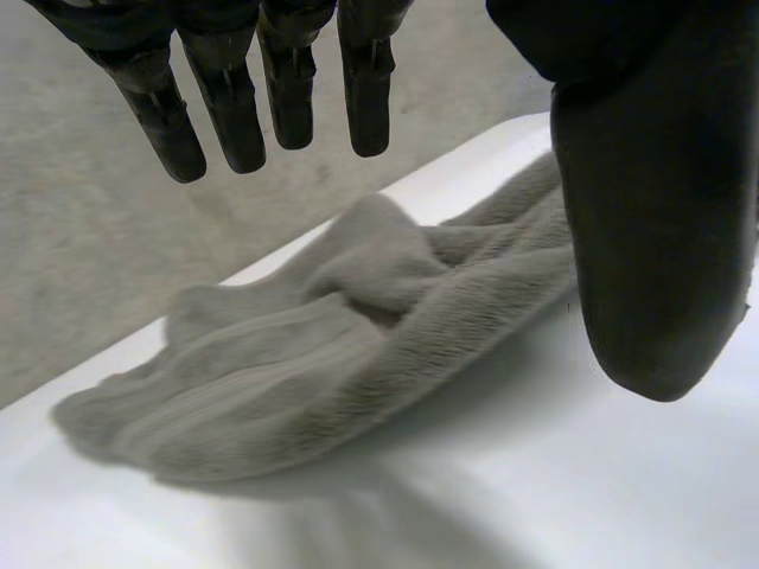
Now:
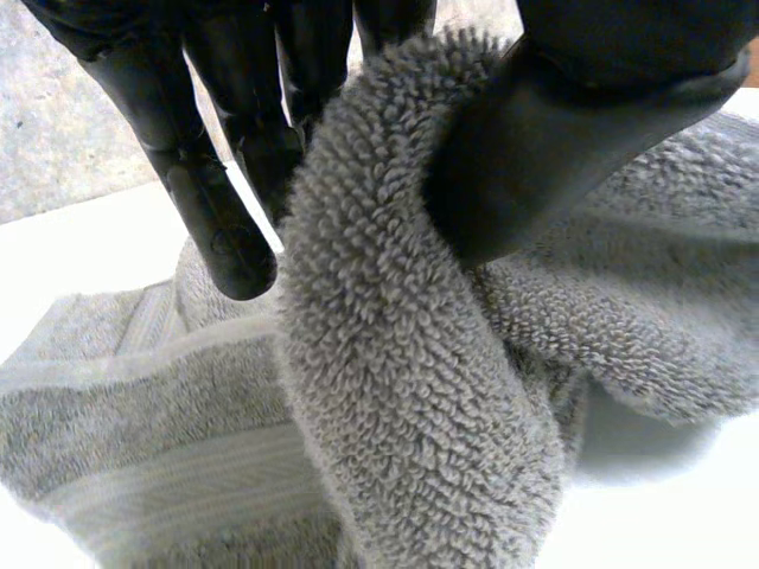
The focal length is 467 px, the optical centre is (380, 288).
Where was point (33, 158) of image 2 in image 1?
[55, 321]
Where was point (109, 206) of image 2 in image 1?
[128, 348]
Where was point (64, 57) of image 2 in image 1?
[67, 228]
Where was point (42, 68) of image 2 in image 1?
[50, 242]
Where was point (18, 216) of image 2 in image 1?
[51, 377]
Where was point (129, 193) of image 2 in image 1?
[145, 330]
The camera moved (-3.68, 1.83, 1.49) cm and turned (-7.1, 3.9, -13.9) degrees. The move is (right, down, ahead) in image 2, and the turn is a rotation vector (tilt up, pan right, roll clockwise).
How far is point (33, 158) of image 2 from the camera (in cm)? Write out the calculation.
In image 1: (55, 321)
Lens distortion: small
Without the rotation = (55, 321) rotated by (7.1, -3.9, 13.9) degrees = (11, 176)
Disparity in x = 11 - 33 = -22 px
Pixels from centre = 11 - 380 = -369 px
Depth = (focal length * move right - pixels from centre * move ahead) / disparity = (467 * (-3.68) - (-369) * 1.49) / (-22) = (-1718.56 - (-549.81)) / (-22) = -1168.75 / (-22) = 53.1 cm
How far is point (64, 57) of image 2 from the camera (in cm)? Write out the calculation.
In image 1: (67, 228)
Lens distortion: small
Without the rotation = (67, 228) rotated by (7.1, -3.9, 13.9) degrees = (40, 79)
Disparity in x = 40 - 64 = -24 px
Pixels from centre = 40 - 380 = -340 px
Depth = (focal length * move right - pixels from centre * move ahead) / disparity = (467 * (-3.68) - (-340) * 1.49) / (-24) = (-1718.56 - (-506.6)) / (-24) = -1211.96 / (-24) = 50.5 cm
